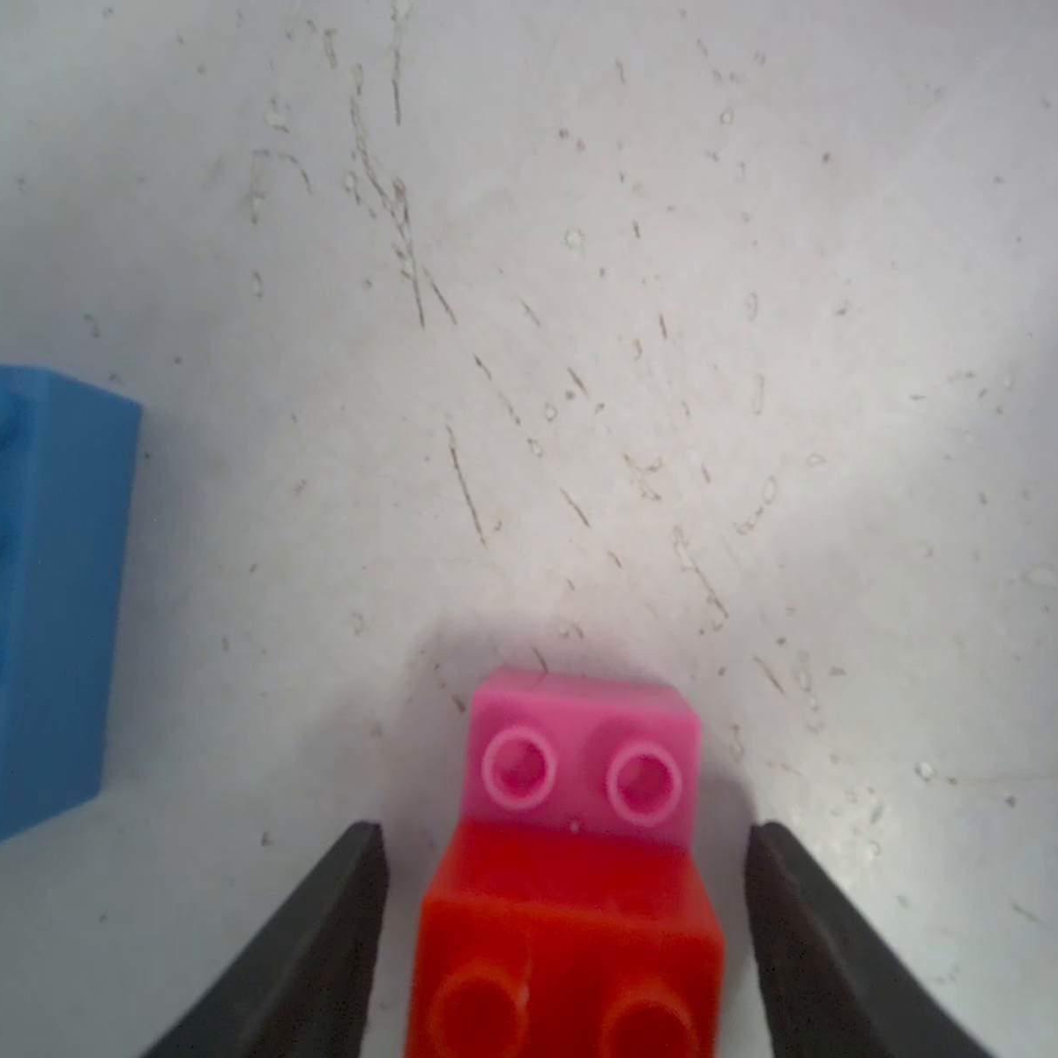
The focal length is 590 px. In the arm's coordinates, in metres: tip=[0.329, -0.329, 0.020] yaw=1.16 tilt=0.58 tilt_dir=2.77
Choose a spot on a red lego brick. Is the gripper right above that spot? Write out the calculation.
Red lego brick: at (567, 931)
Where the gripper would land: (575, 857)
Gap right in the picture: about -0.001 m
Gap up in the picture: about 0.004 m
Picture right, in the arm's axes = (cos(yaw), sin(yaw)) = (cos(1.16), sin(1.16)) = (0.399, 0.917)
Picture up, in the arm's axes = (-sin(yaw), cos(yaw)) = (-0.917, 0.399)
Move = gap right * picture right + gap up * picture up = -0.001 * (0.399, 0.917) + 0.004 * (-0.917, 0.399) = (-0.004, 0.001) m
Goal = tip + move = (0.329, -0.329) + (-0.004, 0.001) = (0.325, -0.328) m
Distance to move = sqrt((-0.004)^2 + 0.001^2) = 0.004 m
Lined up (within 0.02 m)? 0.004 < 0.02, so yes
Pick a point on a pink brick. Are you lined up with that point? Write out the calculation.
Pink brick: at (584, 751)
Where the gripper would land: (575, 857)
Gap right in the picture: about 0.001 m
Gap up in the picture: about 0.019 m
Picture right, in the arm's axes = (cos(yaw), sin(yaw)) = (cos(1.16), sin(1.16)) = (0.399, 0.917)
Picture up, in the arm's axes = (-sin(yaw), cos(yaw)) = (-0.917, 0.399)
Move = gap right * picture right + gap up * picture up = 0.001 * (0.399, 0.917) + 0.019 * (-0.917, 0.399) = (-0.017, 0.008) m
Goal = tip + move = (0.329, -0.329) + (-0.017, 0.008) = (0.312, -0.321) m
Distance to move = sqrt((-0.017)^2 + 0.008^2) = 0.019 m
Lined up (within 0.02 m)? 0.019 < 0.02, so yes
